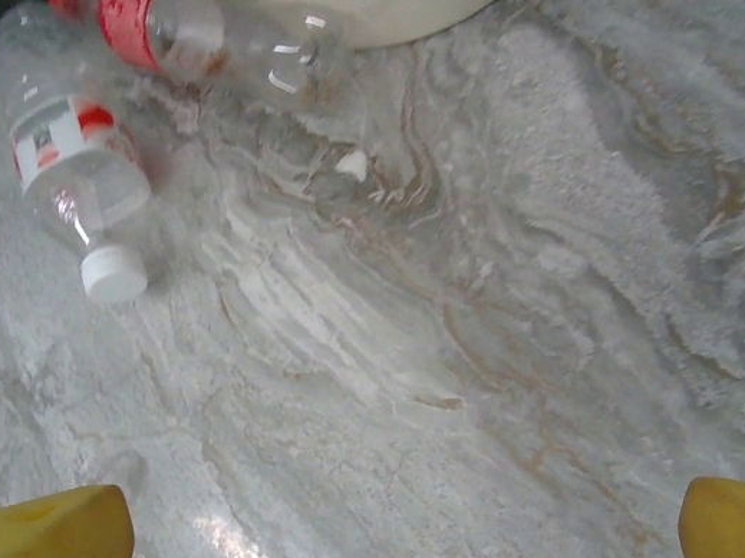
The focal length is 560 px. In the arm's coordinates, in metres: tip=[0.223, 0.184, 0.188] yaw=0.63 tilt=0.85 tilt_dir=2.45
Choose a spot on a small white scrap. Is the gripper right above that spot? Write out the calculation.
Small white scrap: pixel (352, 165)
Going straight down, the gripper lands at: (512, 514)
Gap right in the image ≈ -0.075 m
Gap up in the image ≈ 0.194 m
Image right, in the arm's axes = (cos(yaw), sin(yaw)) = (cos(0.63), sin(0.63)) = (0.808, 0.589)
Image up, in the arm's axes = (-sin(yaw), cos(yaw)) = (-0.589, 0.808)
Move = gap right · image right + gap up · image up = -0.075 · (0.808, 0.589) + 0.194 · (-0.589, 0.808) = (-0.175, 0.113) m
Goal = tip + move = (0.223, 0.184) + (-0.175, 0.113) = (0.048, 0.297) m
Length of the move = √((-0.175)² + 0.113²) = 0.208 m
Lined up (within 0.02 m)? 0.208 ≥ 0.02, so no
